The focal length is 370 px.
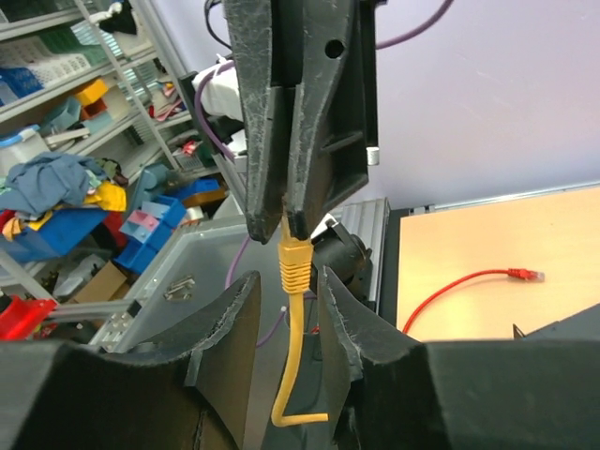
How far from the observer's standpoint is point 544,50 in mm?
548

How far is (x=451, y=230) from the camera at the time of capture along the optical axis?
2.108 ft

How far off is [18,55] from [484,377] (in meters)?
2.412

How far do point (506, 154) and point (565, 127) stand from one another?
94 millimetres

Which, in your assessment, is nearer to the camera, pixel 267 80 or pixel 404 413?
pixel 404 413

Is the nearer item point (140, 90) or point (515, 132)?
point (515, 132)

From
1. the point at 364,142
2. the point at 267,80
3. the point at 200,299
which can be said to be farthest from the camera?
the point at 200,299

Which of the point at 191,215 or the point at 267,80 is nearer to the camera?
the point at 267,80

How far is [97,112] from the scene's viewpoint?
6.939 ft

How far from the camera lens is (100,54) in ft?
7.073

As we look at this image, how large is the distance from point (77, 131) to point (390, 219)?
6.167 ft

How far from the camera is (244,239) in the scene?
0.873 meters

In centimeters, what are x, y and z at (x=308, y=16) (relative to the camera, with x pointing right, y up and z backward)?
(0.3, 9.2, -16.0)

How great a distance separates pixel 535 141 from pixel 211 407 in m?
0.721

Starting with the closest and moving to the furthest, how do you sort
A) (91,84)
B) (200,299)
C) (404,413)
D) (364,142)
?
(404,413)
(364,142)
(200,299)
(91,84)

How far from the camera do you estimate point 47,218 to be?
1.507 meters

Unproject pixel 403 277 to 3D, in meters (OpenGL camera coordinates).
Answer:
(0.163, -0.079, -0.595)

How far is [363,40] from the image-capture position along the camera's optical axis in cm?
18.7

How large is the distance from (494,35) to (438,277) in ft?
1.236

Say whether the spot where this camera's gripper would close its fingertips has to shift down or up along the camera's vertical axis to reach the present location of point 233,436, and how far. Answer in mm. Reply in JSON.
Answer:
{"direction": "down", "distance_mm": 33}

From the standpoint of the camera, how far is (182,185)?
7.616 ft

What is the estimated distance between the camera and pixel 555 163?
0.642 metres

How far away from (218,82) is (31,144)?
67.02 inches

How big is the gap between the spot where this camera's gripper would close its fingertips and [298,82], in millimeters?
89

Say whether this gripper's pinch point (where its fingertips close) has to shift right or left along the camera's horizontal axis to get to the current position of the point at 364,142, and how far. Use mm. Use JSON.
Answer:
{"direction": "right", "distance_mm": 37}

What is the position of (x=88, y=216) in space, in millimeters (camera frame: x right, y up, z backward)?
(-972, 53, -1675)

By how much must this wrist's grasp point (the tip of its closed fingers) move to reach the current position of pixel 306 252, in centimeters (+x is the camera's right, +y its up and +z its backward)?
(0.7, 0.9, -1.0)
